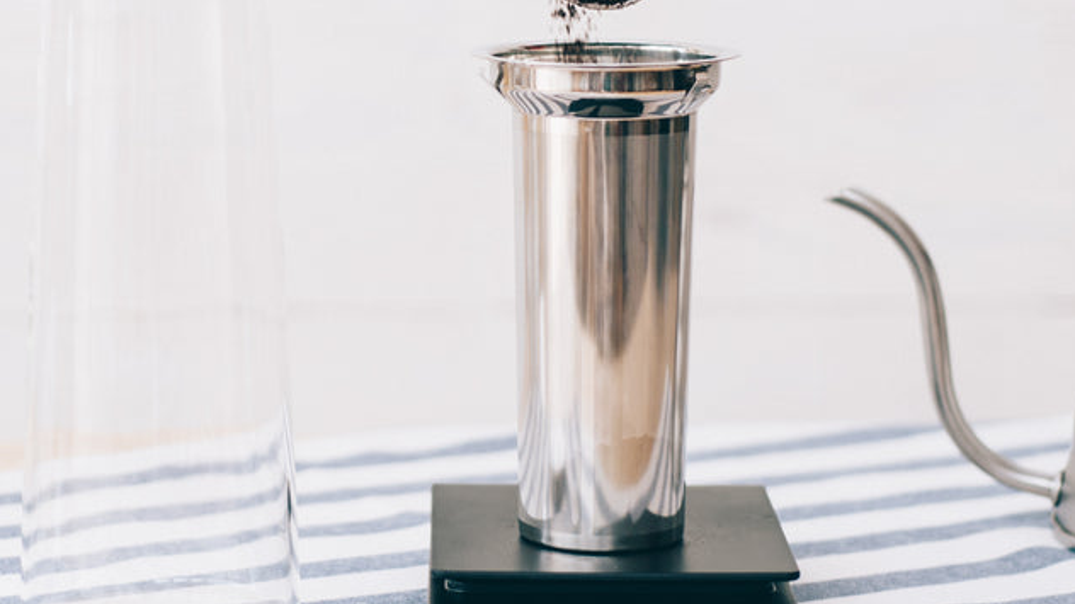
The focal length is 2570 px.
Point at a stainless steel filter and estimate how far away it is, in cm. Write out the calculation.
Pixel: (602, 286)
Edge pixels: (602, 45), (602, 547)
Size in the image = 547 − 45 = 502 px
Real size ≈ 16.3 cm
Depth = focal length × real size / size in the image = 2570 × 16.3 / 502 = 83.4 cm
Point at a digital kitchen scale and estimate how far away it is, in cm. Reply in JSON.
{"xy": [609, 596], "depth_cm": 81.0}
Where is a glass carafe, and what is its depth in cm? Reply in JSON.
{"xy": [160, 225], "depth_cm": 82.0}
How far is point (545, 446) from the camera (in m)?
0.840
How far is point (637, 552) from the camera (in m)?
0.831
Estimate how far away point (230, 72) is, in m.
0.832
